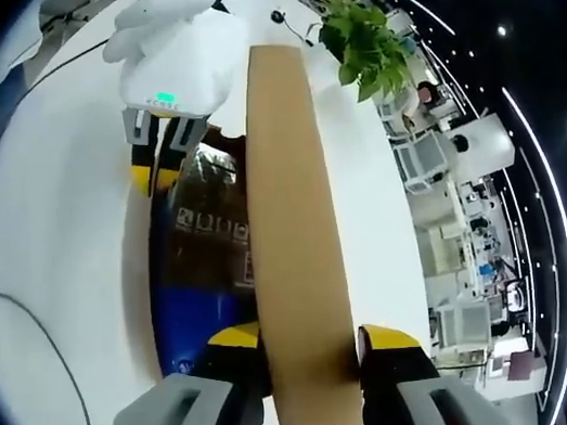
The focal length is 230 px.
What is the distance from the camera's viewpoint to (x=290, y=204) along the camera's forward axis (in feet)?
0.365

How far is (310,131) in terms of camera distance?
0.127 m

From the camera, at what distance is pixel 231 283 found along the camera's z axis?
224 millimetres

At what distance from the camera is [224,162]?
26.5cm

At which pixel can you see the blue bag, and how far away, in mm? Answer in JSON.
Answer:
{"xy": [192, 323], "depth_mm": 184}

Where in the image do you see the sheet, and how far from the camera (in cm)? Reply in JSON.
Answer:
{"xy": [208, 204], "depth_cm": 23.4}

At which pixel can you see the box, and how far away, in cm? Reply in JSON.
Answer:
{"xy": [165, 285], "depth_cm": 18.0}

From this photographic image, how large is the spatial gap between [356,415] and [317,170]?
12.8 centimetres

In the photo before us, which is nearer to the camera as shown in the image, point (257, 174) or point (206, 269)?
point (257, 174)

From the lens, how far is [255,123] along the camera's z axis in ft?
0.411

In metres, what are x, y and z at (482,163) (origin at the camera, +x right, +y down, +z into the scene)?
(4.460, -1.219, 3.640)

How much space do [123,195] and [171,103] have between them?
0.644ft

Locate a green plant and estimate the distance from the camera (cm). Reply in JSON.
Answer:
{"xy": [371, 47], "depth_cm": 44.4}

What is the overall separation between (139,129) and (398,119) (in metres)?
2.767

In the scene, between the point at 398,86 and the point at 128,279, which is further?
the point at 398,86

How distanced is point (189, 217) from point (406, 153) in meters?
2.602

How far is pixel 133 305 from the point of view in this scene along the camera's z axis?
7.95 inches

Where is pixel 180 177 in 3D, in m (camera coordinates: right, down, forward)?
(-0.109, -0.038, 0.223)

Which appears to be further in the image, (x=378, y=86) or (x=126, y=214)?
(x=378, y=86)

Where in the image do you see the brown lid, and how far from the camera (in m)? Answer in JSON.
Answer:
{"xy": [295, 285], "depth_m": 0.097}

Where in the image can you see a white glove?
(159, 9)

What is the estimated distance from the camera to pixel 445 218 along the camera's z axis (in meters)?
2.552

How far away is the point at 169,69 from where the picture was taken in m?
0.089
